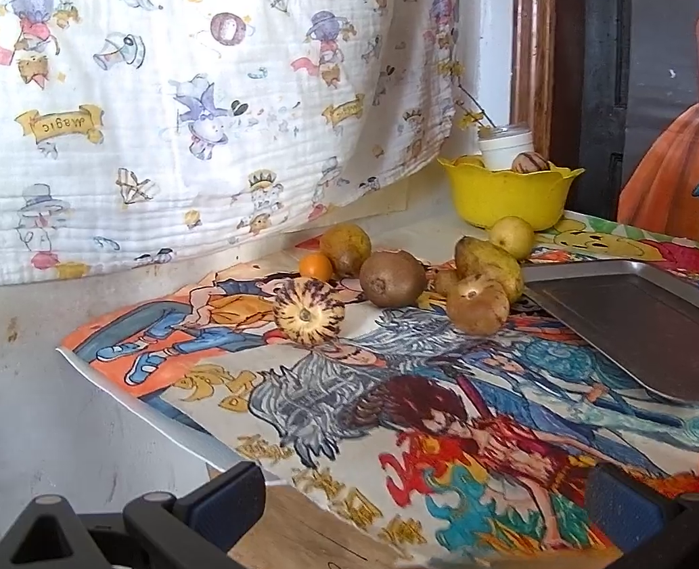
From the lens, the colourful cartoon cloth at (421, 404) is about 10.6 inches away.
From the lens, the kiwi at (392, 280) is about 16.3 inches away.
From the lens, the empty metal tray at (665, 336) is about 14.1 inches away.
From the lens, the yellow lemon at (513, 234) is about 21.8 inches away.
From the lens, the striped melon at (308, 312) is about 14.0 inches away.
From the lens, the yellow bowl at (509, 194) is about 25.9 inches away.
